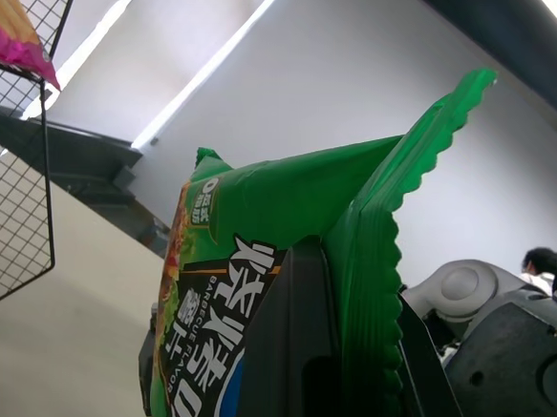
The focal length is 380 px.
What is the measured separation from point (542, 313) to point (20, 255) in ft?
1.765

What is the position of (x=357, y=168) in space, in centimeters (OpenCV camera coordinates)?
(2.0, -1.0, 9.4)

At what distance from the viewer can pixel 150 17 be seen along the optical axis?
1.303 metres

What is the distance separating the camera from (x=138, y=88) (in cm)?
150.0

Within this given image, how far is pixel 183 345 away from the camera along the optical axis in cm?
14.5

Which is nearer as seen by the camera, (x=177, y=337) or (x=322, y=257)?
(x=322, y=257)

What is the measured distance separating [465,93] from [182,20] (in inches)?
61.94

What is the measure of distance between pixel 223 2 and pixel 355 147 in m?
1.655

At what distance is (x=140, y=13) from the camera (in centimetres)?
126.5

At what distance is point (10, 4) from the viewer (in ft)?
0.794

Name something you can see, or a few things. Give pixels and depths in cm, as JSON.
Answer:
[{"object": "green crisp bag", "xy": [267, 264], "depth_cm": 11.1}]

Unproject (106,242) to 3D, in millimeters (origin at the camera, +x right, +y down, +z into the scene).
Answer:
(-298, 60, 647)

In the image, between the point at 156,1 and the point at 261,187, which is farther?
the point at 156,1

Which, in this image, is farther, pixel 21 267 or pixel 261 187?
pixel 21 267

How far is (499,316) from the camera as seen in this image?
26.3 cm

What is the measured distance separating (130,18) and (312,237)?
141.4 cm

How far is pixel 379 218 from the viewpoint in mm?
67

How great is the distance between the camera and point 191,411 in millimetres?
126
